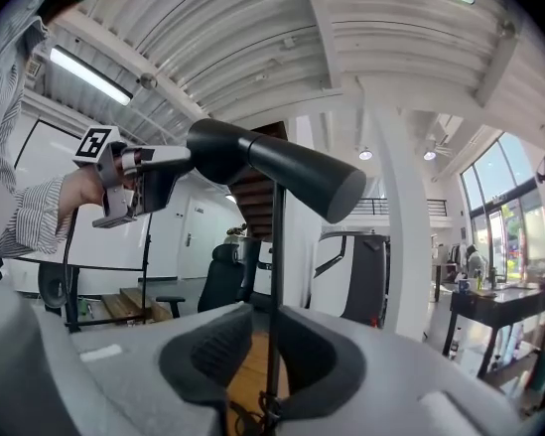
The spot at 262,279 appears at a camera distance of 1.94 m.
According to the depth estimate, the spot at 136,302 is 1.47 m from the camera.
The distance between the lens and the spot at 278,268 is 0.13 m.
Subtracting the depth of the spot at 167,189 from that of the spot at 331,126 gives 4.62 m.
